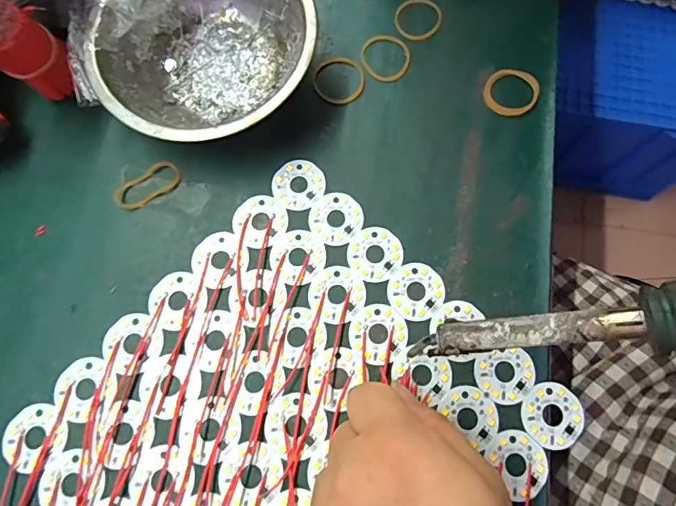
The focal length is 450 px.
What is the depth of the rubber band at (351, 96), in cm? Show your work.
Opposite edges: (311, 80), (365, 80)
Physical size ≈ 3.5 cm
Size in pixels = 365 - 311 = 54 px
Depth = focal length × physical size / size in pixels = 450 × 3.5 / 54 = 29.2 cm
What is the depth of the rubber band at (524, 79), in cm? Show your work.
Opposite edges: (482, 92), (540, 92)
Physical size ≈ 3.7 cm
Size in pixels = 540 - 482 = 58 px
Depth = focal length × physical size / size in pixels = 450 × 3.7 / 58 = 28.7 cm
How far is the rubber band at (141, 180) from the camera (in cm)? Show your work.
Opposite edges: (118, 206), (178, 168)
Physical size ≈ 4.2 cm
Size in pixels = √((178 - 118)² + (206 - 168)²) = 71 px
Depth = focal length × physical size / size in pixels = 450 × 4.2 / 71 = 26.6 cm
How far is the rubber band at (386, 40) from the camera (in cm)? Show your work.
Opposite edges: (360, 58), (411, 58)
Physical size ≈ 3.3 cm
Size in pixels = 411 - 360 = 51 px
Depth = focal length × physical size / size in pixels = 450 × 3.3 / 51 = 29.1 cm
